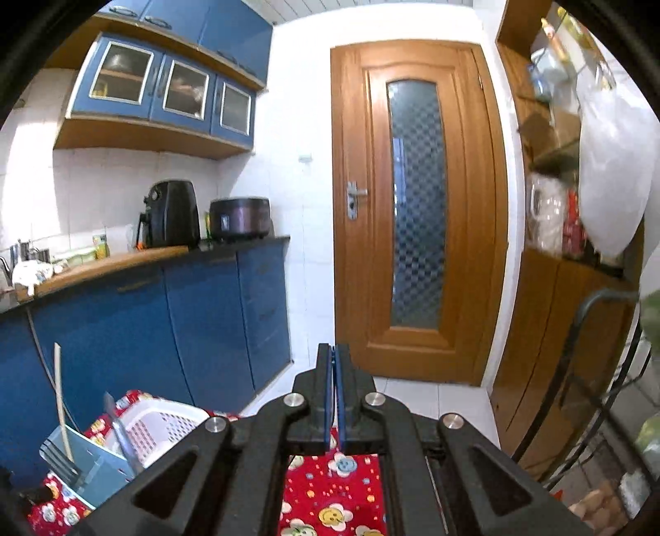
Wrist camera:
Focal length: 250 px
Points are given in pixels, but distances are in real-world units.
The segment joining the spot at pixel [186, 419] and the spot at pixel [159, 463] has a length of 31 cm.
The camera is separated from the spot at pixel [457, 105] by 89 cm.
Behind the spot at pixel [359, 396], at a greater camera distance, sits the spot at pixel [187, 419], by 19 cm.
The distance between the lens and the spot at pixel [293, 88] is 113 cm.
